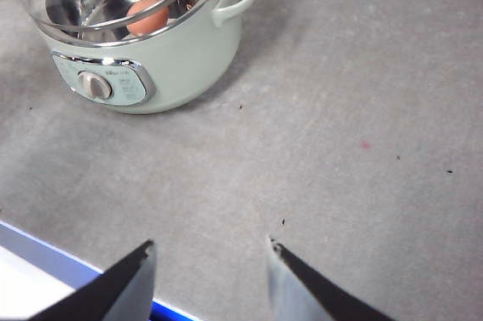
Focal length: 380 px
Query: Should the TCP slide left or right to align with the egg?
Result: left
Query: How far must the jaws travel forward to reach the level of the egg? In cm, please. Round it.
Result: 36
